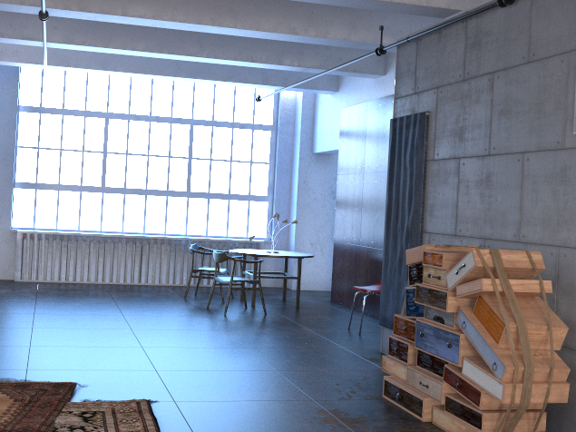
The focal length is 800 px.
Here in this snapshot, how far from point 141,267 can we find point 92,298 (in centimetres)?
223

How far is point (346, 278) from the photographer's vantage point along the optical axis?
12.6 m

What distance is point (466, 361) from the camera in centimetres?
553

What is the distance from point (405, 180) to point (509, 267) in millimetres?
2886

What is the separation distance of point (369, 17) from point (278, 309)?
454 centimetres

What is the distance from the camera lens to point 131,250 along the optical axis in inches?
548

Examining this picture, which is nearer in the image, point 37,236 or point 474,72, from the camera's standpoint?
point 474,72

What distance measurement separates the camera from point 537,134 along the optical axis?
6135 mm

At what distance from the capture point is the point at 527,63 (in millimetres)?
6313

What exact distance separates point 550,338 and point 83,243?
993cm

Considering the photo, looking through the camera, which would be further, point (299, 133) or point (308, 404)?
point (299, 133)

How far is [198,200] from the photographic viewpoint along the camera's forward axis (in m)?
14.6

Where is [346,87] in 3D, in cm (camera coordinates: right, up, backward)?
(94, 210, -1312)

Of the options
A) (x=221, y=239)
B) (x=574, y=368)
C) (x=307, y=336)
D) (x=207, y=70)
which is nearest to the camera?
(x=574, y=368)

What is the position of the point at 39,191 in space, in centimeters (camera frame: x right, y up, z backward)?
(-432, 42, -1377)

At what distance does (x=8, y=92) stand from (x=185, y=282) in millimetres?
4480

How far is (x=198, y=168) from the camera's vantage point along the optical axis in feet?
47.8

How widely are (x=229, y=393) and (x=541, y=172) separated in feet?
9.65

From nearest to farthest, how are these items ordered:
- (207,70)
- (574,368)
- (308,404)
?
(574,368) < (308,404) < (207,70)

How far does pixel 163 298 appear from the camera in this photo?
12.3 metres

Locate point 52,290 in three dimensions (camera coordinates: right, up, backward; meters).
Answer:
(-3.67, -1.17, -12.38)

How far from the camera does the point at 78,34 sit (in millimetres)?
10343

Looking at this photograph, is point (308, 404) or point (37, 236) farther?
point (37, 236)
